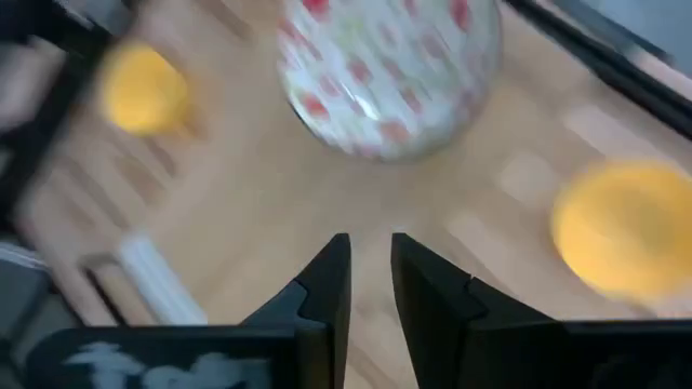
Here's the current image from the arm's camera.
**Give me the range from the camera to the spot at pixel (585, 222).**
0.346 meters

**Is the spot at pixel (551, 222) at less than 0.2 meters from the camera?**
no

